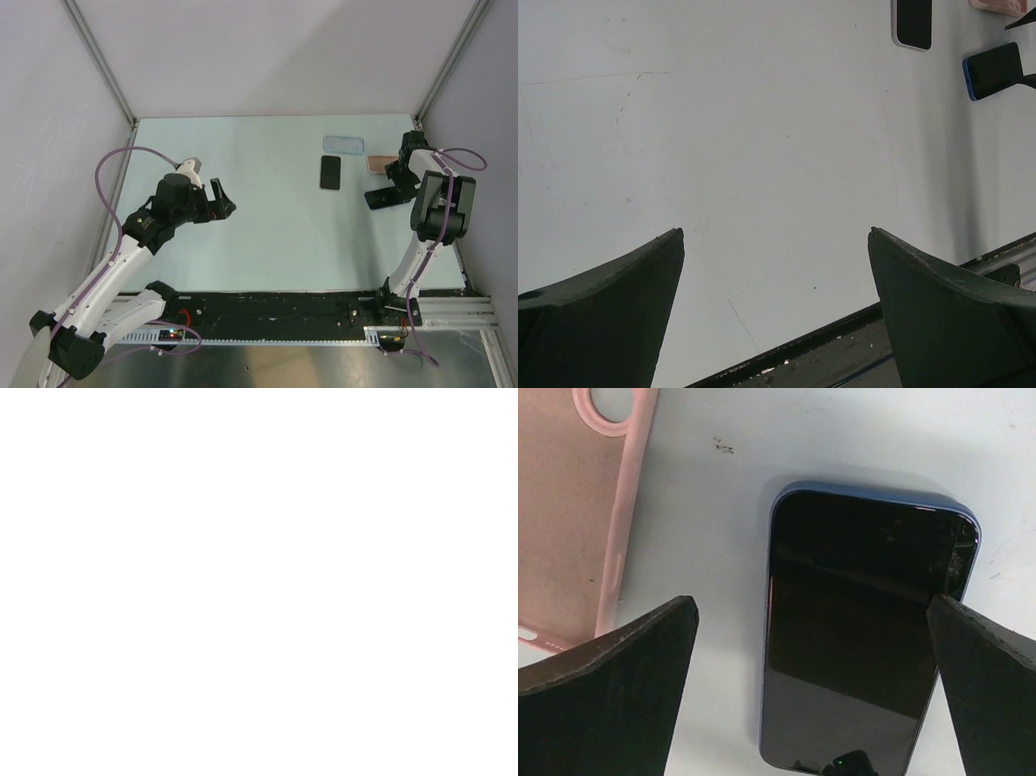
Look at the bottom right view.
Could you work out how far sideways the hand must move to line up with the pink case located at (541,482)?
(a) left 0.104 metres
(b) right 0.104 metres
a
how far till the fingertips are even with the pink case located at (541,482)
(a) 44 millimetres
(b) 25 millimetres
a
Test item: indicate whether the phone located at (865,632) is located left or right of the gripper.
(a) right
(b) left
a
